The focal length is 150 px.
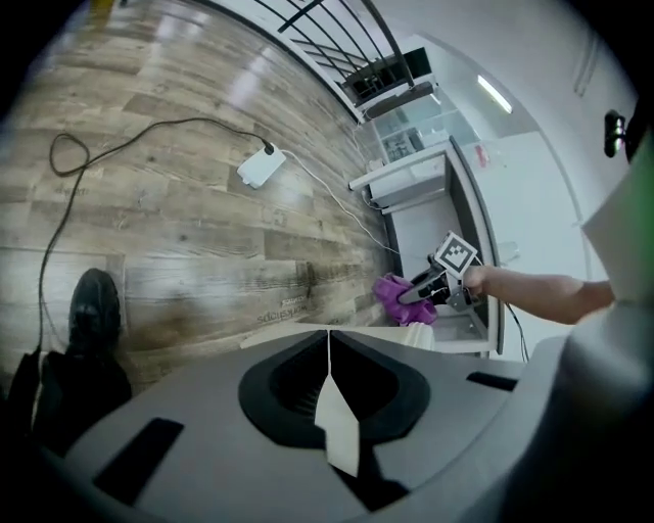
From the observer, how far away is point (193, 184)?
311 millimetres

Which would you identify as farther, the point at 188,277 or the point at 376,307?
the point at 376,307

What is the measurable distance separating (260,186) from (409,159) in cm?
87.2

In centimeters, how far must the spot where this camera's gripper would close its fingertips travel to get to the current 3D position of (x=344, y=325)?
66.1

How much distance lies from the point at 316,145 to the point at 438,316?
1.702m

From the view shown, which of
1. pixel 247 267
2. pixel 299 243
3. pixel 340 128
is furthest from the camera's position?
pixel 340 128

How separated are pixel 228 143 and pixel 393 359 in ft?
2.120

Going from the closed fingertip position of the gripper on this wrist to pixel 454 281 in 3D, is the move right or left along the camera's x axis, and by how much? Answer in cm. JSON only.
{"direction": "right", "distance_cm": 23.8}

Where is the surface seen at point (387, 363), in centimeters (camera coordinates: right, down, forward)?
(2.8, 5.0, 6.1)

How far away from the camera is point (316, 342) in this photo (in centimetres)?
9.1

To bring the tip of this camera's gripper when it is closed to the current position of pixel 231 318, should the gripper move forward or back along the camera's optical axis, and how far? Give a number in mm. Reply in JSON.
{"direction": "forward", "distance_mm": 229}

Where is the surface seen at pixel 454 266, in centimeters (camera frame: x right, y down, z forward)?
(24.3, 2.0, 24.7)

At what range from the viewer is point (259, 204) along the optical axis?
467 mm

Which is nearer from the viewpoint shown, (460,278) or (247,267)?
(460,278)

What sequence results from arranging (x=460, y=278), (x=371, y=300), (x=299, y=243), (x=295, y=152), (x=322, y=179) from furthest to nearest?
(x=371, y=300) → (x=322, y=179) → (x=295, y=152) → (x=299, y=243) → (x=460, y=278)

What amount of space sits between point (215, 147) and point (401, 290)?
66.4 cm

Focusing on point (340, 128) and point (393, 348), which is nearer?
point (393, 348)

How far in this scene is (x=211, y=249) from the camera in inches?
13.14

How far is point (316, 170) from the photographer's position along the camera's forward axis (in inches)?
30.25

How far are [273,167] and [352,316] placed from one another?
75.8 centimetres

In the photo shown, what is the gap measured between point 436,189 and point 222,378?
1.718m

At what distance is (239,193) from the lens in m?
0.418

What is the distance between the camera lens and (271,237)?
1.585 feet

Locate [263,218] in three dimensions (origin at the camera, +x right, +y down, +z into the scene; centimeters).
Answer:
(-20.2, -12.0, 47.0)

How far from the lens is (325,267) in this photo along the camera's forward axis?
0.671 meters

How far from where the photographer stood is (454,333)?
1088 mm

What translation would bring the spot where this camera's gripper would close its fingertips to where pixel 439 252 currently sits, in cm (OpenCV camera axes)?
(21.0, -5.9, 15.1)
